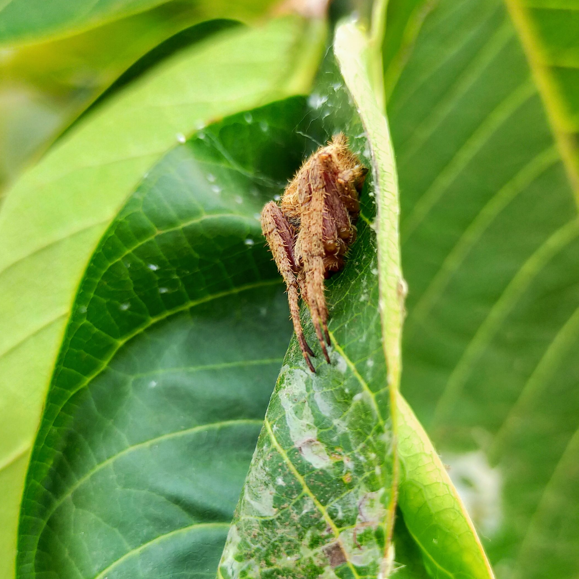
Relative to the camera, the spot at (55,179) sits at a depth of ten centimetres.
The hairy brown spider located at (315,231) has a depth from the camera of eight centimetres.
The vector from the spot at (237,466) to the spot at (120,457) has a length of one centimetre.
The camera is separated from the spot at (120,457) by eight centimetres.
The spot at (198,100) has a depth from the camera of ten centimetres.
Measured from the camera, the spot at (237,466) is eight centimetres away.
